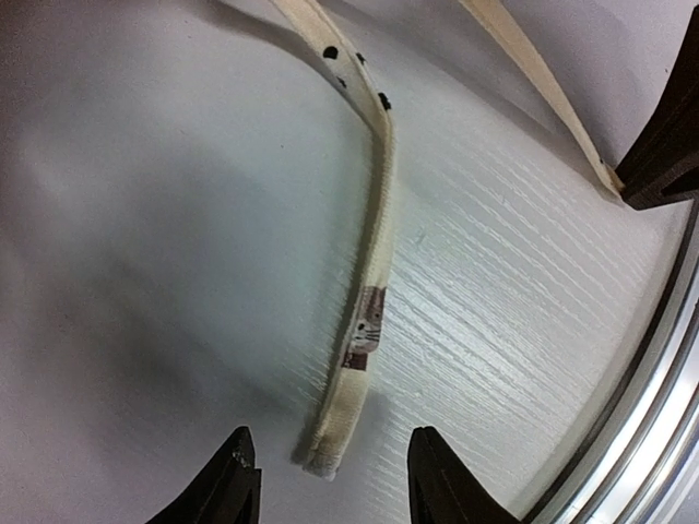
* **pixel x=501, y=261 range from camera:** 11.7 centimeters
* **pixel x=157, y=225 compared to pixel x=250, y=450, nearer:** pixel x=250, y=450
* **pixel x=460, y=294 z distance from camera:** 11.6 centimeters
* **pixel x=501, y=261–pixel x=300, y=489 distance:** 10.4 centimeters
